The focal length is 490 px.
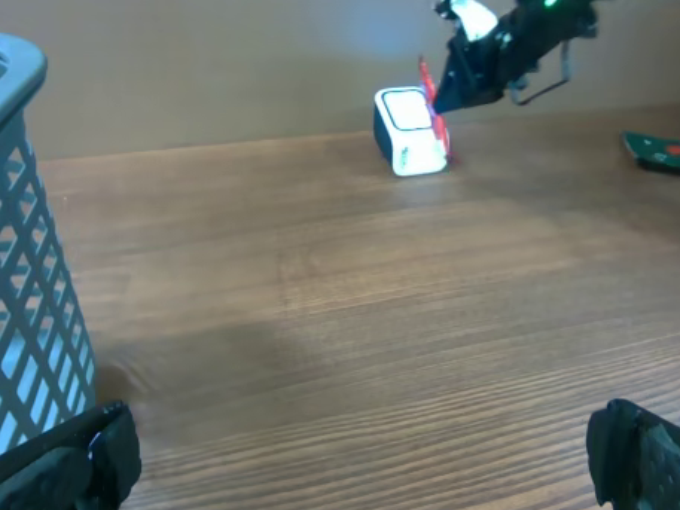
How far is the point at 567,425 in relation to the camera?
40.4 centimetres

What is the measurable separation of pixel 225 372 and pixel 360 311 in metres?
0.147

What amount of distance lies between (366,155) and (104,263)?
39.4cm

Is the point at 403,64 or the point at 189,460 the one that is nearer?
the point at 189,460

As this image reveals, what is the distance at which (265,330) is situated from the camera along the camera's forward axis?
19.04 inches

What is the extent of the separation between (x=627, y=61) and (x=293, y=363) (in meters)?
0.820

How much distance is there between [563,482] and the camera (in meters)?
0.368

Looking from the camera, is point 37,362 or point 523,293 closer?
point 37,362

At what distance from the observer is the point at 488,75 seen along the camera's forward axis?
510 millimetres

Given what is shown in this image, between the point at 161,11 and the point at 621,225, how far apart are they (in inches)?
26.23

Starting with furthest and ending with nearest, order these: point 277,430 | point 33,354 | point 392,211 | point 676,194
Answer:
point 676,194 > point 392,211 > point 277,430 > point 33,354

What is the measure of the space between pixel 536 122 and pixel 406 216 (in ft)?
1.269

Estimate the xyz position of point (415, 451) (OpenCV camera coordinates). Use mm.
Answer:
(62, 160, 389)

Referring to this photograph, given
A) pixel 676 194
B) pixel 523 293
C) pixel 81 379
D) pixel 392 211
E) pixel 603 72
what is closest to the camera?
pixel 81 379

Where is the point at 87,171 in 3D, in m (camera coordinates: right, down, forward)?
(-0.353, -0.117, 0.697)

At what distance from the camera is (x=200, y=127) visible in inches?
29.16

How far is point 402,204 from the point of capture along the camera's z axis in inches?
25.53

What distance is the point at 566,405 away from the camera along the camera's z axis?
42.1 cm

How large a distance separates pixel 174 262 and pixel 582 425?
44.8cm

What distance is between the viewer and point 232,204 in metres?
0.645

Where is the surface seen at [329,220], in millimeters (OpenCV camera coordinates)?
(-12, -44, 620)

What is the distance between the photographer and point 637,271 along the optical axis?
0.556m

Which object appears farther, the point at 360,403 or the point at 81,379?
the point at 360,403
